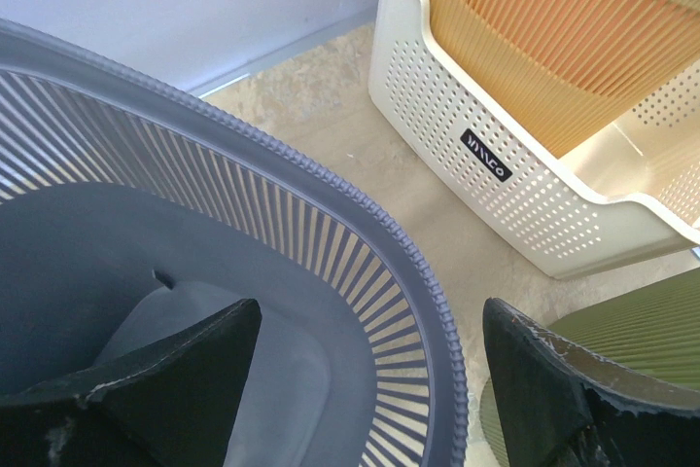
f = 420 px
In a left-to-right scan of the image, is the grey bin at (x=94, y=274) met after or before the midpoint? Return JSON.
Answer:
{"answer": "before"}
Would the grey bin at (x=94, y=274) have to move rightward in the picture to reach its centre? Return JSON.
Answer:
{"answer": "yes"}
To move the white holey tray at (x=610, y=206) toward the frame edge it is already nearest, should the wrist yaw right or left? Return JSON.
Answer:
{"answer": "left"}
